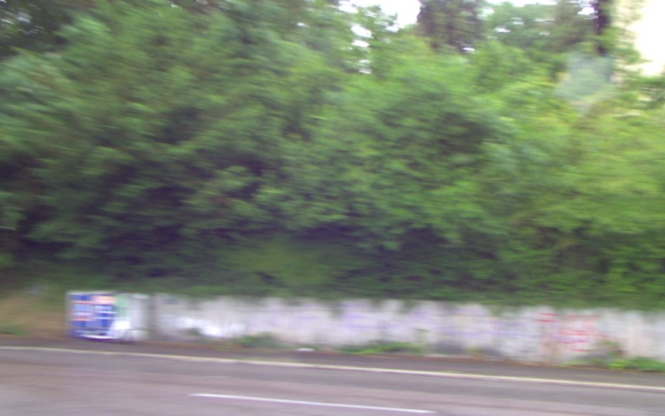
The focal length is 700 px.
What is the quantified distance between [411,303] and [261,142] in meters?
4.64

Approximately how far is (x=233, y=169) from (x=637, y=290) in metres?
8.72

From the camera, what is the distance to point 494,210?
1463 centimetres

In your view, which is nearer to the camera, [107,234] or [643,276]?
[643,276]

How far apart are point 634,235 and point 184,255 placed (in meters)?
9.51

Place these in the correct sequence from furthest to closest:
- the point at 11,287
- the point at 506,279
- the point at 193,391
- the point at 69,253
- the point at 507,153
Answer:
the point at 11,287, the point at 69,253, the point at 506,279, the point at 507,153, the point at 193,391

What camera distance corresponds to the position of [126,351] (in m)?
13.3

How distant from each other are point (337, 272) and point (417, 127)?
11.5 ft

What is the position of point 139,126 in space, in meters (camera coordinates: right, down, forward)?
(-3.68, -1.49, 13.26)

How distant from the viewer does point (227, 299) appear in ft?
51.8

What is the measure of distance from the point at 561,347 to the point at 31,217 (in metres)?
14.4

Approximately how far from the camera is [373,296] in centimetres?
1508

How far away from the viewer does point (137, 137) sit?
44.5ft

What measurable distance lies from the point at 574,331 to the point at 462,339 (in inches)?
85.9

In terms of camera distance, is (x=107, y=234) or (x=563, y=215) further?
(x=107, y=234)

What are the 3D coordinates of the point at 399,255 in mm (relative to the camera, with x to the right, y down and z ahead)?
(1422, 987, 14941)

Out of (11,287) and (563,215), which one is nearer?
(563,215)

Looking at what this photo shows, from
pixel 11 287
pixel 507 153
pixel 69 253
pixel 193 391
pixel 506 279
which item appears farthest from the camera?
pixel 11 287

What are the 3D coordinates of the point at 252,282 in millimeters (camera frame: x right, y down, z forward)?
(-1803, 1619, 15615)

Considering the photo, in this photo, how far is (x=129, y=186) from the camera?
14.5 metres

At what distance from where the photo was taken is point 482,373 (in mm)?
11924

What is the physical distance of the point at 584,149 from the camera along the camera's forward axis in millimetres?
15013

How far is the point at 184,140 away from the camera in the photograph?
13.8m
